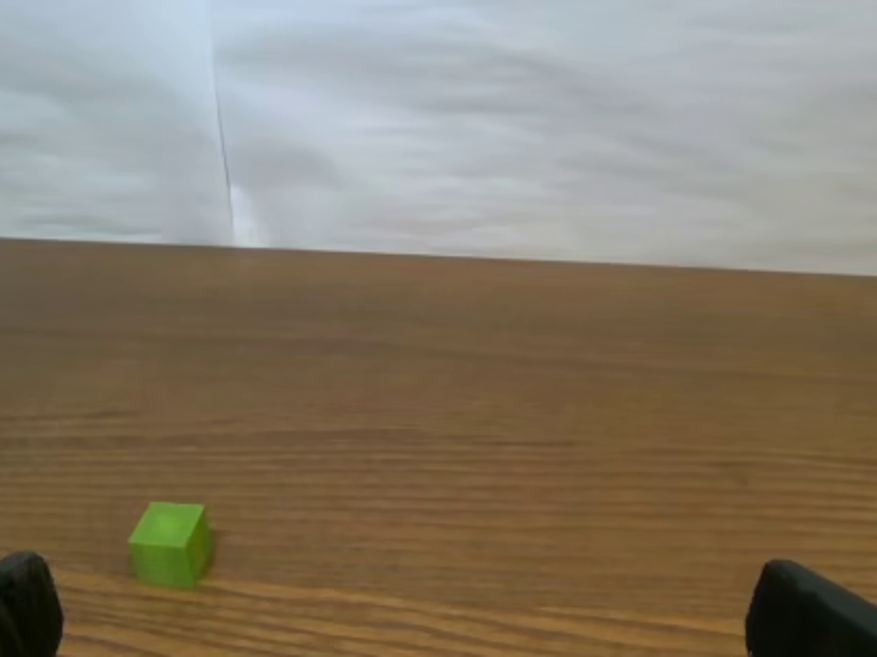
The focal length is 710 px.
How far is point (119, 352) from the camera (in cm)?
49.1
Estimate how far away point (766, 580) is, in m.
0.093
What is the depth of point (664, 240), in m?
0.605
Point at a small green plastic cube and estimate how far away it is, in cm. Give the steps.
Position in the image: (171, 541)
Endpoints: (130, 544), (210, 544)
Size in pixels = 210 − 130 = 80 px
Real size ≈ 3.4 cm
Depth = focal length × real size / size in pixels = 710 × 3.4 / 80 = 30.2 cm
